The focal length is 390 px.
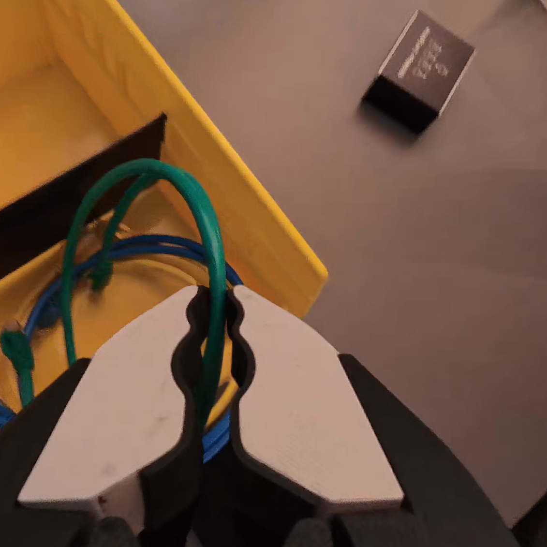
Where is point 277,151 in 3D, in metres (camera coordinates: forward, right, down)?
(0.348, 0.000, -0.101)

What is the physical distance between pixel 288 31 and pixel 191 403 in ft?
1.280

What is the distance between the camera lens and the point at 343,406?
0.081 metres

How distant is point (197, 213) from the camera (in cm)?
14.1

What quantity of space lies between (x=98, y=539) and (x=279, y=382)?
4.7 centimetres

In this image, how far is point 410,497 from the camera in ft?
0.211

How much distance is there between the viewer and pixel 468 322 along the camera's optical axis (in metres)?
0.352

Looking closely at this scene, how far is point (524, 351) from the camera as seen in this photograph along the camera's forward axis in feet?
1.175

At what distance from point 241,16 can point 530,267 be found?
13.40 inches

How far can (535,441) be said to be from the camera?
338 mm

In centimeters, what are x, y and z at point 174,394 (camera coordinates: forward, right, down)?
(7.9, -2.2, 2.6)

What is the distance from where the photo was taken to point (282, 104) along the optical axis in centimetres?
36.2

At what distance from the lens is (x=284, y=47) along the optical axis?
1.238 feet

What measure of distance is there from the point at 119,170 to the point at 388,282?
0.789ft

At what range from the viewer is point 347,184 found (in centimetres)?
35.8

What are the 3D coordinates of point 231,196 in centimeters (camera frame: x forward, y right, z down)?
(23.9, -2.7, -4.5)
